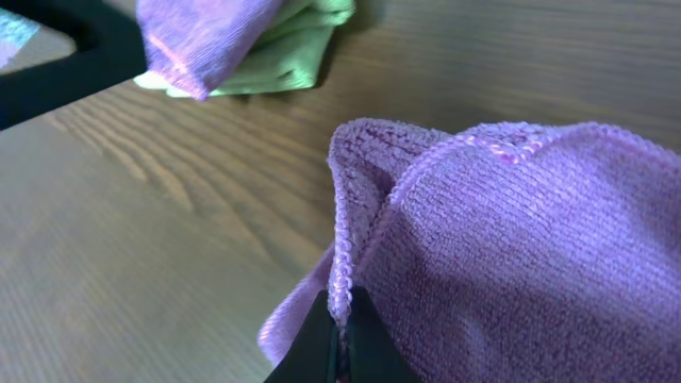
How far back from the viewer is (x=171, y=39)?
209 millimetres

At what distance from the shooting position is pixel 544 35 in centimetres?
18.2

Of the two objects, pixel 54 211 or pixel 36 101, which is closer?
pixel 36 101

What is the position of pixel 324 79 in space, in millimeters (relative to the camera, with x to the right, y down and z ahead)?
(-9, -74, 230)

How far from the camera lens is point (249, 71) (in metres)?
0.228

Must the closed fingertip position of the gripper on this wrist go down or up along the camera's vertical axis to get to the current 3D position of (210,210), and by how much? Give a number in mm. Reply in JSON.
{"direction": "up", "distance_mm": 22}

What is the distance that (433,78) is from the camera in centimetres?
19.7

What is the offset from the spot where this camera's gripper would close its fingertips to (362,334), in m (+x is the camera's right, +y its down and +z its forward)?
(0.005, -0.006, -0.025)

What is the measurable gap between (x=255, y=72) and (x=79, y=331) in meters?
0.201

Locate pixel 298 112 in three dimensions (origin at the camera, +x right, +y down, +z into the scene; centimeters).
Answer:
(-2.5, -5.1, 22.6)

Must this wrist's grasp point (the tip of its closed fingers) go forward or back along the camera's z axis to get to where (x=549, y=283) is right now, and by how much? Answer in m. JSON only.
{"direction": "forward", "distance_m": 0.026}

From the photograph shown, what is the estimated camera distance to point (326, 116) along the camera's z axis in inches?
8.50

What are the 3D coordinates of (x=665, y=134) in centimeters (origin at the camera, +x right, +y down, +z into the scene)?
(13.5, -2.3, 14.0)

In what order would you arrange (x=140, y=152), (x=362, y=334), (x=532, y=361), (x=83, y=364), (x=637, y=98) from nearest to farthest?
(x=362, y=334) → (x=532, y=361) → (x=637, y=98) → (x=83, y=364) → (x=140, y=152)

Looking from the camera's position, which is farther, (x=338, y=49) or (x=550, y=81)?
(x=338, y=49)

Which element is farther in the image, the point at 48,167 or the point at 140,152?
the point at 48,167

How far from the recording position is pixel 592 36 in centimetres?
17.1

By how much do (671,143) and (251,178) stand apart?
205 millimetres

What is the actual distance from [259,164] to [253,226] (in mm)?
42

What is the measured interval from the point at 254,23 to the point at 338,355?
0.577ft

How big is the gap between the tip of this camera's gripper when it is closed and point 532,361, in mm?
73

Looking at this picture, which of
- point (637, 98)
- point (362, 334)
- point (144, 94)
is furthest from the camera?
point (144, 94)

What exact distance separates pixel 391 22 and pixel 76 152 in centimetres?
29.8

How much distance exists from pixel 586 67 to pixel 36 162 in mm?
450

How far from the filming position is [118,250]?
235 mm

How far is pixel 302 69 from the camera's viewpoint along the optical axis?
219 mm

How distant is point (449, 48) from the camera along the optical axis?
0.663 ft
